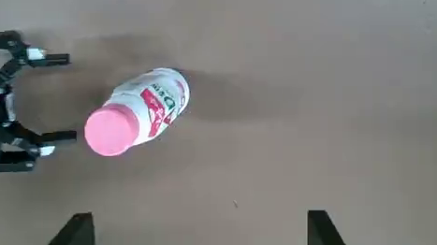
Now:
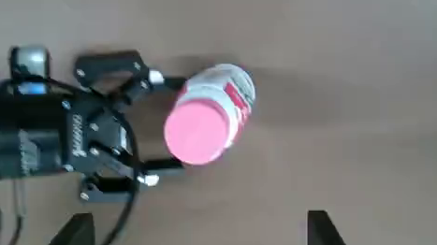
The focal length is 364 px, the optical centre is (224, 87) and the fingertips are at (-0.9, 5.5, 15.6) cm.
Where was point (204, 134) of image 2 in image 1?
[113, 134]
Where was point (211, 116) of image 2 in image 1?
[118, 120]
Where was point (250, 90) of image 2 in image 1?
[177, 91]
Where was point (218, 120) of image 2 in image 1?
[125, 123]
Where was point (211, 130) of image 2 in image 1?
[119, 131]
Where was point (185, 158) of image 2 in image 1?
[98, 150]
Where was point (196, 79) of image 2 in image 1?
[124, 85]
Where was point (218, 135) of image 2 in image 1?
[125, 135]
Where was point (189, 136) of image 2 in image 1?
[102, 134]
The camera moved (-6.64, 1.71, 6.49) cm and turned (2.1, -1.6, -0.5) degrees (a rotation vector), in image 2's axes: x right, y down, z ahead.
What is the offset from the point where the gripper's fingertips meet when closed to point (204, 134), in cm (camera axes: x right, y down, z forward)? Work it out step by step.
In image 1: (113, 134)
Lens distortion: small
Corrected for the turn = (113, 134) rotated by (-2.1, 1.6, 0.5) degrees = (123, 146)
Parallax in x = 123 - 204 = -81 px
Pixels from centre = 123 - 224 = -101 px
Depth = (focal length * move right - pixels from centre * move ahead) / parallax = (364 * (-6.64) - (-101) * 6.49) / (-81) = (-2416.96 - (-655.49)) / (-81) = -1761.47 / (-81) = 21.7 cm
Right of the camera = (x - centre x) * depth / focal length = (204 - 224) * 21.7 / 364 = -1.2 cm
Down from the camera = (y - centre y) * depth / focal length = (134 - 87) * 21.7 / 364 = 2.8 cm
Offset = (right, down, depth) - fingertips = (-1.2, 2.8, 21.7) - (-0.9, 5.5, 15.6) = (-0.3, -2.7, 6.1) cm
Between the fingers? no
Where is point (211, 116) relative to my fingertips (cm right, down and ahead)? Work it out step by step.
In image 1: (118, 120)
Lens distortion: small
Corrected for the turn = (118, 120) rotated by (-2.1, 1.6, 0.5) degrees = (128, 132)
Parallax in x = 128 - 211 = -83 px
Pixels from centre = 128 - 224 = -96 px
Depth = (focal length * move right - pixels from centre * move ahead) / parallax = (364 * (-6.64) - (-96) * 6.49) / (-83) = (-2416.96 - (-623.04)) / (-83) = -1793.92 / (-83) = 21.6 cm
Right of the camera = (x - centre x) * depth / focal length = (211 - 224) * 21.6 / 364 = -0.8 cm
Down from the camera = (y - centre y) * depth / focal length = (116 - 87) * 21.6 / 364 = 1.7 cm
Offset = (right, down, depth) - fingertips = (-0.8, 1.7, 21.6) - (-0.9, 5.5, 15.6) = (0.1, -3.8, 6.0) cm
Between the fingers? no
